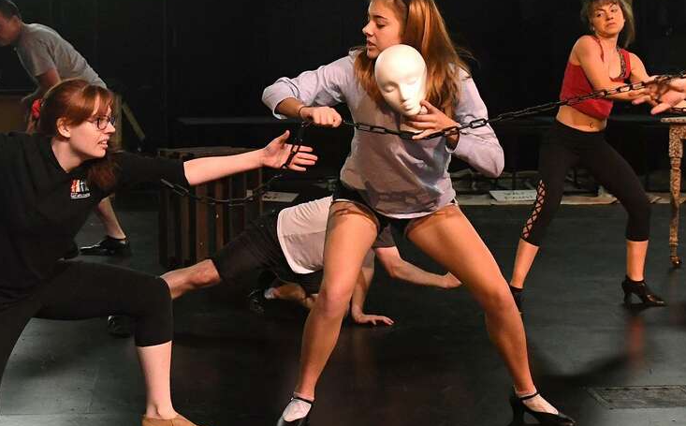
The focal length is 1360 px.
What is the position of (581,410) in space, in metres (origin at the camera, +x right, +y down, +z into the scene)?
(0.78, 0.65, 4.41)

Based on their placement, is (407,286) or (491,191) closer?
(407,286)

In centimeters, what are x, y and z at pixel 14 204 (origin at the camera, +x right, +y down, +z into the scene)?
(-92, -2, 386)

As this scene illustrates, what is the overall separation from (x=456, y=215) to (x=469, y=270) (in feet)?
0.57

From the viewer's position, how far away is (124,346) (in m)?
5.50

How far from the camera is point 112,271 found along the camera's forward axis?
4117mm

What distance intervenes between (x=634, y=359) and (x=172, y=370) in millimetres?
1749

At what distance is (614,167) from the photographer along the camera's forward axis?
6076 millimetres

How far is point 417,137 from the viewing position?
3.78 m

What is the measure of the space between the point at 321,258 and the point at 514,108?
783 cm

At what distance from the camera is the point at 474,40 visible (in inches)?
508

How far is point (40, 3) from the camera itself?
42.0 feet

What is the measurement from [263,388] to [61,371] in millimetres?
810

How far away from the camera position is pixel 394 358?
5.25 m

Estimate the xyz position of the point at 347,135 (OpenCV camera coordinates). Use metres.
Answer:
(0.04, -0.66, 11.57)

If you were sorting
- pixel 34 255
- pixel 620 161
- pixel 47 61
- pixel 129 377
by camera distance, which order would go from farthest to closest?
1. pixel 47 61
2. pixel 620 161
3. pixel 129 377
4. pixel 34 255

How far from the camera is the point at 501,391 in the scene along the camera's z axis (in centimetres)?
467

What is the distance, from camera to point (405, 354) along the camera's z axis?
17.4 ft

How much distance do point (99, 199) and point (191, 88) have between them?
8.96m

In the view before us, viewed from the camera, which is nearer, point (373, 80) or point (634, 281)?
point (373, 80)

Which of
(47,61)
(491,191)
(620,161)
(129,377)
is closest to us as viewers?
(129,377)

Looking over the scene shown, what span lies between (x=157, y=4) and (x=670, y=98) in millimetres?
9676

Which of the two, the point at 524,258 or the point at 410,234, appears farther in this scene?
the point at 524,258
